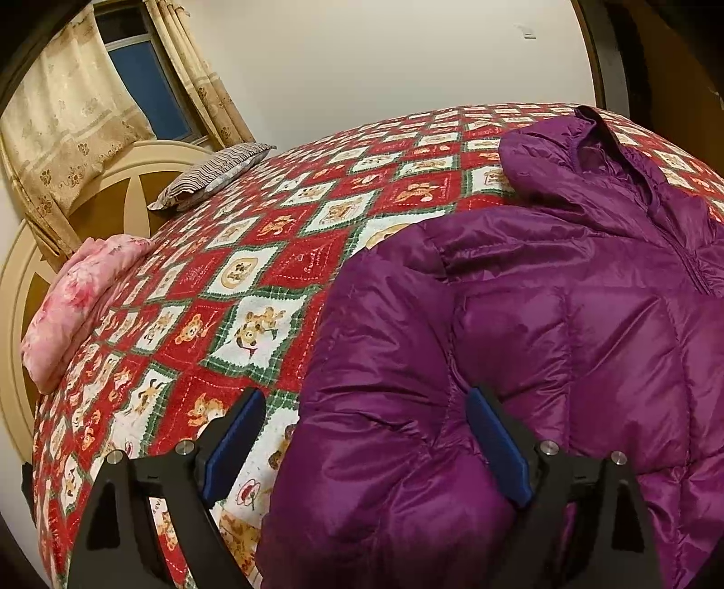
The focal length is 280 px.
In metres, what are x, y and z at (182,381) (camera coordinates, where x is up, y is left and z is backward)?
(-0.059, 0.155, -0.195)

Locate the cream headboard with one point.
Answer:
(136, 190)

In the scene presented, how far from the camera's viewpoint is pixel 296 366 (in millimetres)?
170

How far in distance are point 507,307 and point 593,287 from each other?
0.162ft

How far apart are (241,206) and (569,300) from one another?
609mm

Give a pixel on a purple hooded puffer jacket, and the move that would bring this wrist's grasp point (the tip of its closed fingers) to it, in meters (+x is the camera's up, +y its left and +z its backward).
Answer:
(566,326), offset (0.028, -0.093, 0.027)

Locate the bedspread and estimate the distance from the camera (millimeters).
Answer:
[254,272], 285 millimeters

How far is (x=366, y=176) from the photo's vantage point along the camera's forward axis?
0.38 meters

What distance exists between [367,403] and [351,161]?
50.2 centimetres

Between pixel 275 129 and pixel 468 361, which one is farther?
pixel 275 129

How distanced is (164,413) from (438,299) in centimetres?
22.4

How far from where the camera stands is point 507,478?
6.3 centimetres

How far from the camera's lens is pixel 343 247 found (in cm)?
24.9

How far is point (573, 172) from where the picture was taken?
0.18 meters

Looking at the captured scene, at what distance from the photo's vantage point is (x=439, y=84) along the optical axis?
1125 millimetres

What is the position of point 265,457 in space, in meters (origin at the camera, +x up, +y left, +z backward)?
(-0.079, 0.054, -0.129)

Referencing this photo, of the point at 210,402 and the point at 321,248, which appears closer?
the point at 210,402

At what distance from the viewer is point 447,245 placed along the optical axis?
0.16 m

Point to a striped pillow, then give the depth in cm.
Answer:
(213, 175), 93.9 cm

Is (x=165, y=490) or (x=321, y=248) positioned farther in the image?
(x=321, y=248)

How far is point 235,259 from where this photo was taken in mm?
327
